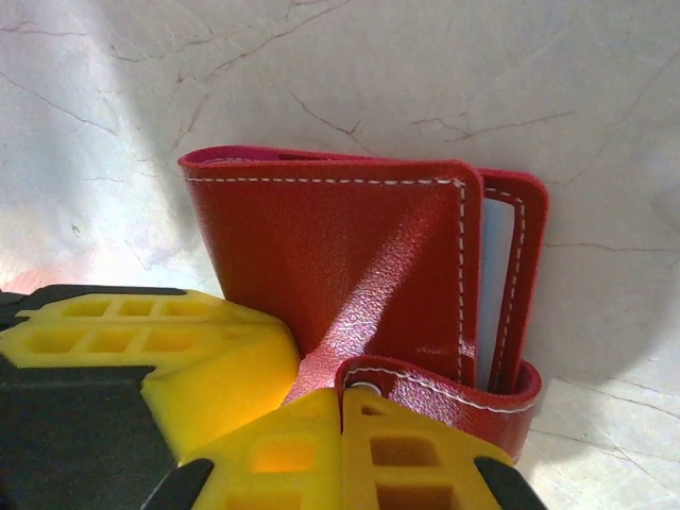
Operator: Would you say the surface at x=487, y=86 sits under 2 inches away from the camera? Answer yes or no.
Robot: no
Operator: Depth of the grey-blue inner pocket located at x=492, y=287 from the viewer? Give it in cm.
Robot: Looks like 7.9 centimeters.
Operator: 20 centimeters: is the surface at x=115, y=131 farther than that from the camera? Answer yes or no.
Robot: no
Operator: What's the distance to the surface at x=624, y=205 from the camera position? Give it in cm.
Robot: The camera is 6.9 centimeters from the surface at x=624, y=205.
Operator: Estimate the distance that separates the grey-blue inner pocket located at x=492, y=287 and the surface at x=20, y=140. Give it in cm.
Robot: It comes to 17.9 centimeters.
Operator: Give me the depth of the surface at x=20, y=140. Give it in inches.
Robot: It's about 6.3 inches away.
